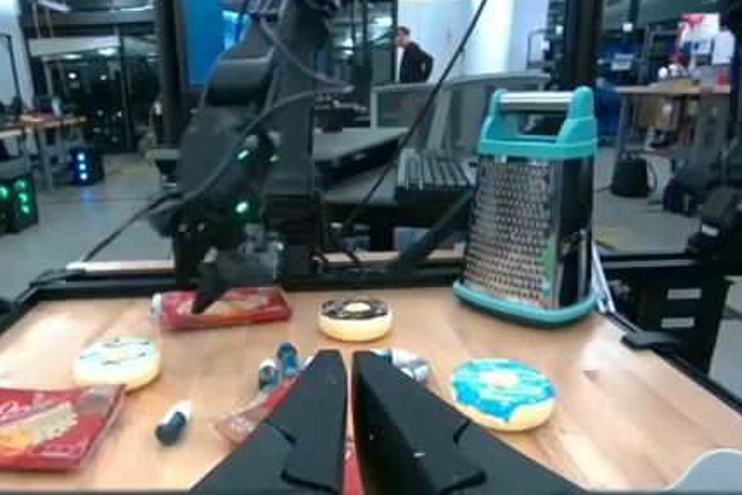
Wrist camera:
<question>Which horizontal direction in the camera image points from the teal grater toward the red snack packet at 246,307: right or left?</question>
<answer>left</answer>
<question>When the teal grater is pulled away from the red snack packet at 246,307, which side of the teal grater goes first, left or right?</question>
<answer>right</answer>
